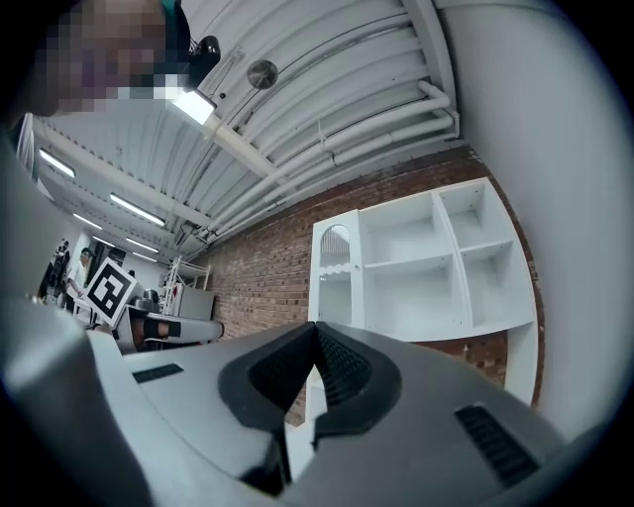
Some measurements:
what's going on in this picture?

a fisheye view past a gripper's jaws shows a white shelving unit by a brick wall, with a partly visible blurred-out face at the top left and a black and white marker off to the left.

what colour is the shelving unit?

it's white.

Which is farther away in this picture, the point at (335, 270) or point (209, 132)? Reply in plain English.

Point (209, 132) is farther.

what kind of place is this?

it's an indoor room that looks like a workshop or lab, with exposed pipes overhead.

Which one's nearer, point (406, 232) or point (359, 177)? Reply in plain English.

Should be point (406, 232).

